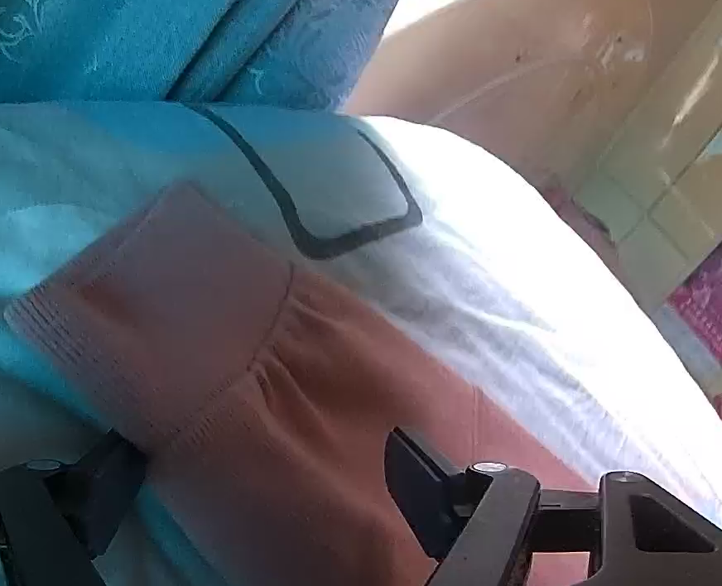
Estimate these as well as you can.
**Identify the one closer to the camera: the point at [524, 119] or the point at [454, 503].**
The point at [454, 503].

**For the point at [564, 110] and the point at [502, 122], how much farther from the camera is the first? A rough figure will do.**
22 cm.

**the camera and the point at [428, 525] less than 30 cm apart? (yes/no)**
Yes.

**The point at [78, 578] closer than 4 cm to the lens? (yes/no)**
No.

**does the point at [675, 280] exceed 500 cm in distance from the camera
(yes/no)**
No.

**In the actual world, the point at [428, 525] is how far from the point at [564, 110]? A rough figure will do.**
132 cm.

